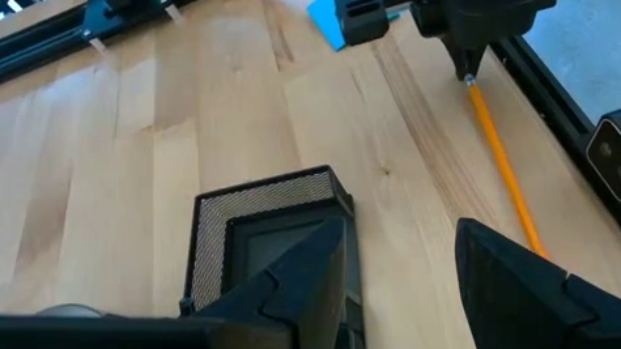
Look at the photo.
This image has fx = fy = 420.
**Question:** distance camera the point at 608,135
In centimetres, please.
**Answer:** Approx. 23.8 centimetres

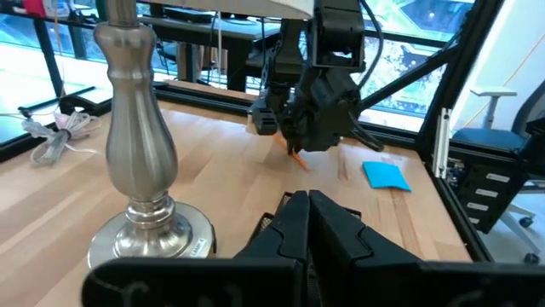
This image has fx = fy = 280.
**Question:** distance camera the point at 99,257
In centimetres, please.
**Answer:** Approx. 27.0 centimetres

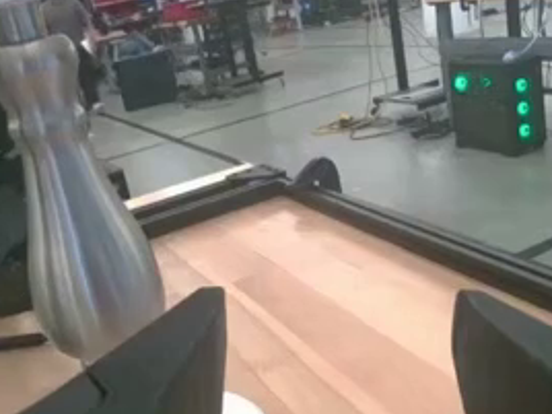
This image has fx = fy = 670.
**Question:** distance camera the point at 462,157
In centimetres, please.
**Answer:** Approx. 345.0 centimetres

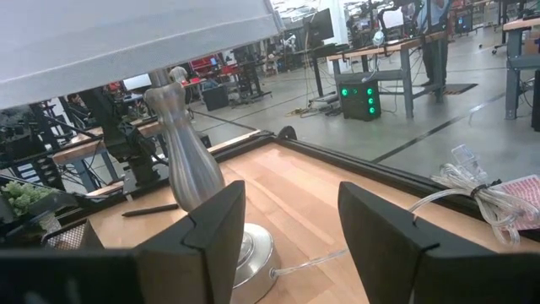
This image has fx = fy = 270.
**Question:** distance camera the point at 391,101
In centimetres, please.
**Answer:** Approx. 360.8 centimetres

